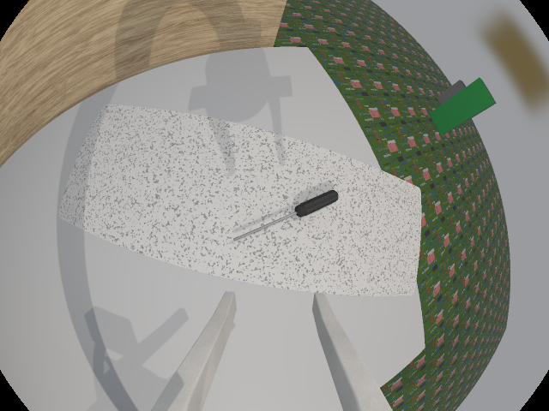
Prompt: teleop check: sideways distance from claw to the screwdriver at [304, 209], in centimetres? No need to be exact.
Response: right: 4 centimetres

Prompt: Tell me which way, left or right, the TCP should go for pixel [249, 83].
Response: left

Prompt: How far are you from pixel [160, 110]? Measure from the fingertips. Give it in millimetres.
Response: 298 millimetres

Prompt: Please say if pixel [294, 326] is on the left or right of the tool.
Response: right

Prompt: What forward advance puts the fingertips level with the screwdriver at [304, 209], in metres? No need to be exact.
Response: 0.13 metres

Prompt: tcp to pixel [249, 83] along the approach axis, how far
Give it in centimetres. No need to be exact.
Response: 21 centimetres

